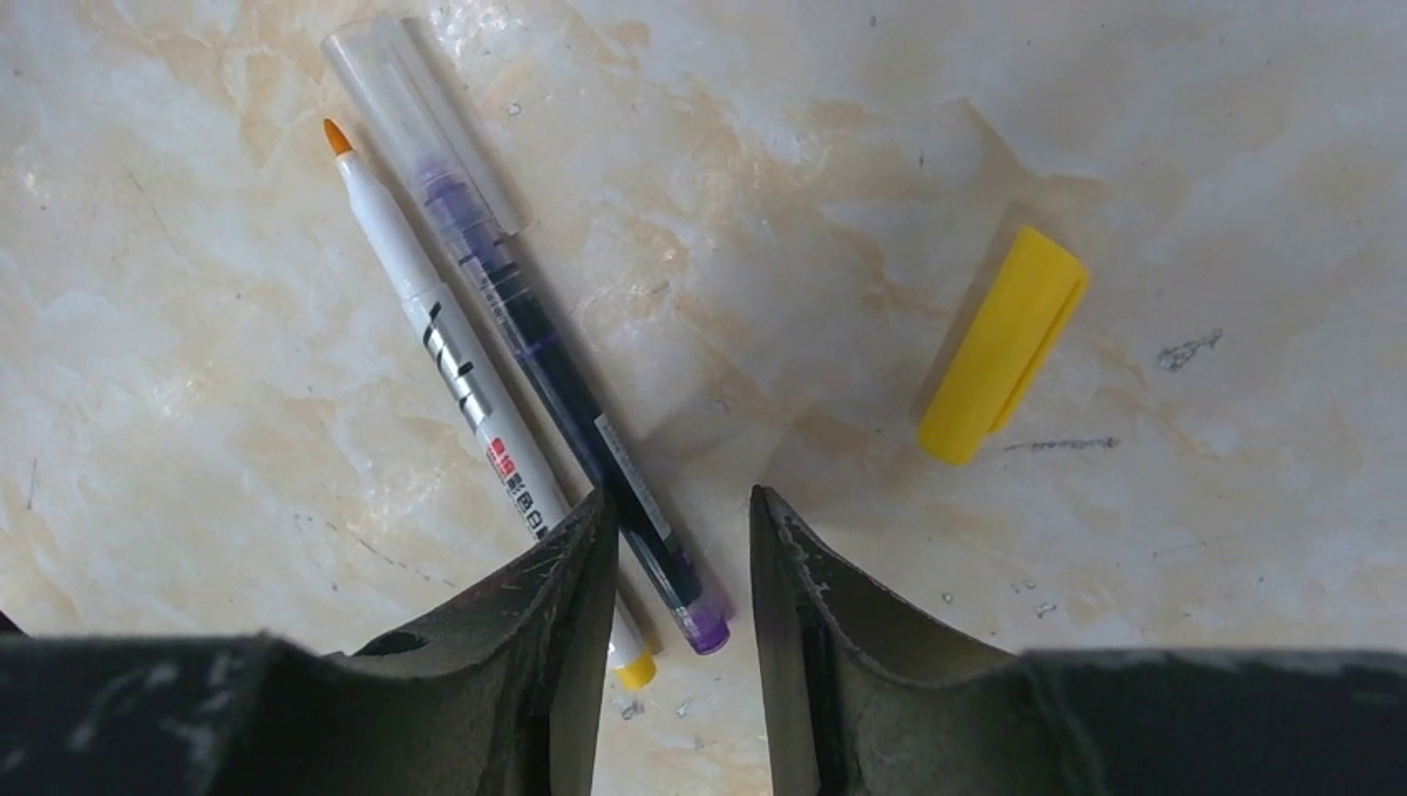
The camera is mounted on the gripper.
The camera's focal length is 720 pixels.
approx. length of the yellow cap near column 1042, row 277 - 0.04 meters
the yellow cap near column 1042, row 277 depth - 0.11 meters
